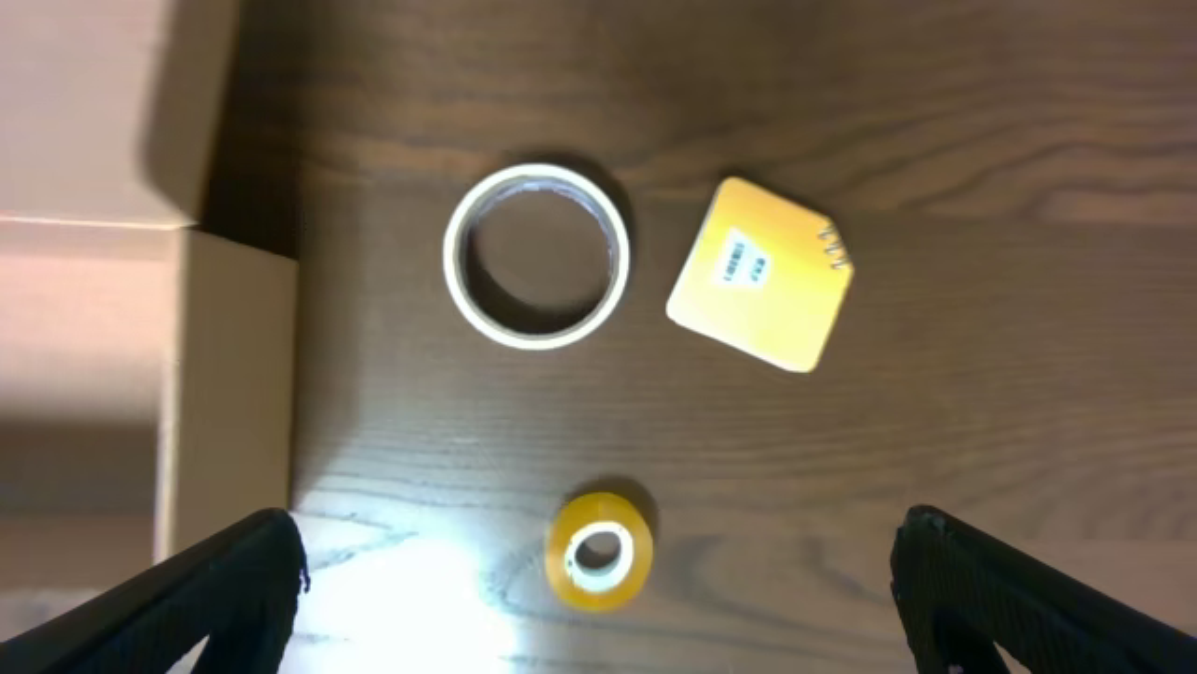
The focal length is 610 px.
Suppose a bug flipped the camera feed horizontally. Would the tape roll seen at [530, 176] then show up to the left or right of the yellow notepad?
right
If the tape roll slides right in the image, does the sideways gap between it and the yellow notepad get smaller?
yes
